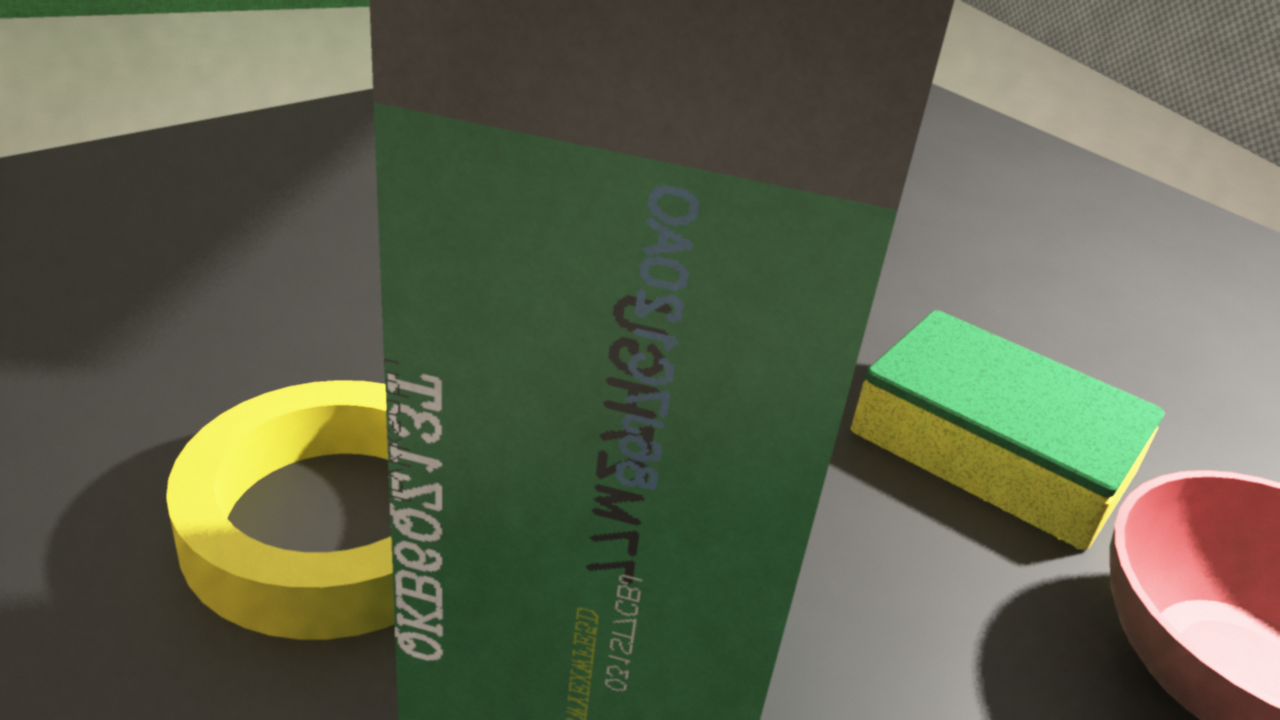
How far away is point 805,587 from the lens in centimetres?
38.4

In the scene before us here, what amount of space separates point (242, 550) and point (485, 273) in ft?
0.83

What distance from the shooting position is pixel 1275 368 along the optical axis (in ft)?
1.77

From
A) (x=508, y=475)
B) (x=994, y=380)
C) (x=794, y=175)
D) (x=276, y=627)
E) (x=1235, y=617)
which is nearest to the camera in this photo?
(x=794, y=175)

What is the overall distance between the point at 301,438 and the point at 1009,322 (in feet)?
1.14

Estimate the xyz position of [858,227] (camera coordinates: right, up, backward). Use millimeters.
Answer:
(21, 13, -105)

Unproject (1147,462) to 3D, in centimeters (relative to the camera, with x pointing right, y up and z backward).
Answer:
(21.8, -4.4, -46.4)

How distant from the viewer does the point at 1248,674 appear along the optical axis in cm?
36.7

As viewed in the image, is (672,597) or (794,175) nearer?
(794,175)

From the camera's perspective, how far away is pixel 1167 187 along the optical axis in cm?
70.9

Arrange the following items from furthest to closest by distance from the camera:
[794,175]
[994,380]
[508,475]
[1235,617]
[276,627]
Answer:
[994,380] → [1235,617] → [276,627] → [508,475] → [794,175]

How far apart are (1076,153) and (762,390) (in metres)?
0.70

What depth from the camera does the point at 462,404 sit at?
0.428ft

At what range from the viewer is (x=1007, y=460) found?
416mm

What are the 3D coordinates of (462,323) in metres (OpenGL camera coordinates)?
(-0.020, 0.004, -0.124)

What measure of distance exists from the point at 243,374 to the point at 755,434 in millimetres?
373

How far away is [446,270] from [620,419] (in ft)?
0.09

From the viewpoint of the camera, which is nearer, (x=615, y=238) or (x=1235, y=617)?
(x=615, y=238)

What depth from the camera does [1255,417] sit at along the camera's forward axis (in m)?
0.50

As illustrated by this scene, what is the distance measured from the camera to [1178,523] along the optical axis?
0.39 meters

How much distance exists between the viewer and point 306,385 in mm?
409

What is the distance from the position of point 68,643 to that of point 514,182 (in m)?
0.29
